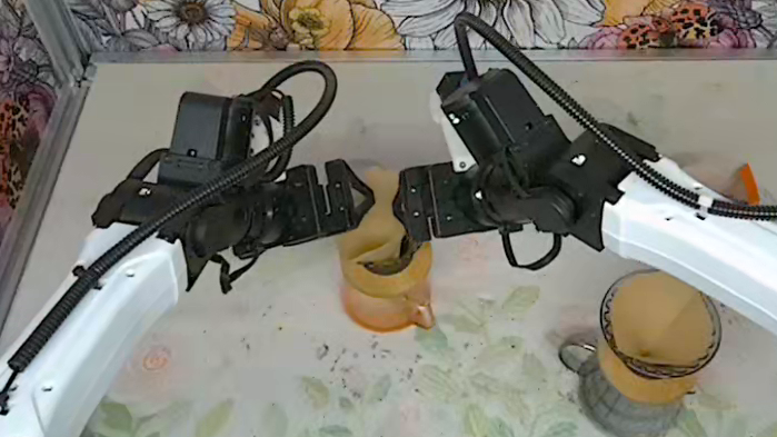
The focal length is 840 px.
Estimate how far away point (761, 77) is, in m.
1.248
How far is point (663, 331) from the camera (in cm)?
82.5
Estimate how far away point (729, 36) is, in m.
1.279
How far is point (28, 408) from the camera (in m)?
0.453
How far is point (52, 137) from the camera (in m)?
1.216
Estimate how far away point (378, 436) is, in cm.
88.4
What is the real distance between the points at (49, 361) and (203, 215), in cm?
15.7
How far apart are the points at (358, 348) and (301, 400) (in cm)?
8.3
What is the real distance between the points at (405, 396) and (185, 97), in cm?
43.1
